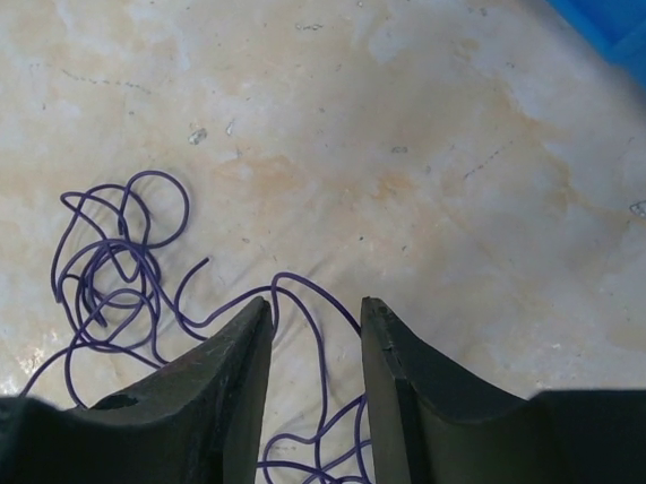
How far is it from pixel <457, 176> over to pixel <250, 37>? I need it in millimetres. -> 102
depth from camera for pixel <613, 92>
I need it in millimetres. -> 165
From this vantage point, how far off is pixel <593, 351>? I need it in millimetres. -> 168
please estimate depth for pixel <422, 100>
I need it in millimetres. -> 183
For this image, is the camera closer to pixel <60, 41> or not, when compared with pixel <457, 176>? Yes or no? -> no
